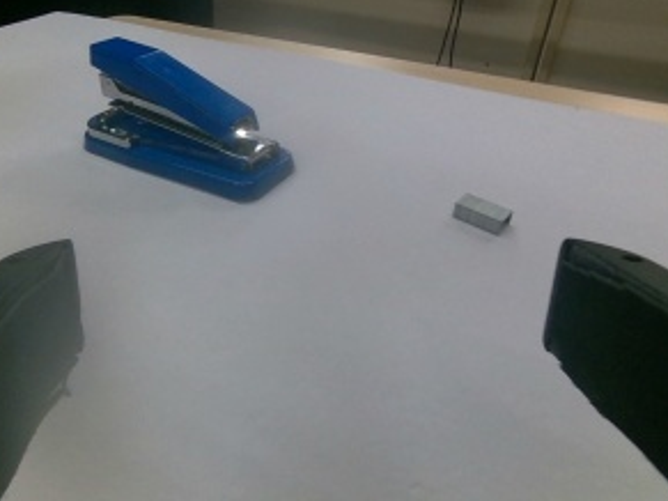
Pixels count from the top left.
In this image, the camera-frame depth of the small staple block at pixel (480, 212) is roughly 0.237m.
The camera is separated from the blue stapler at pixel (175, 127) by 0.284m.
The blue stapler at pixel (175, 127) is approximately 0.060m in width.
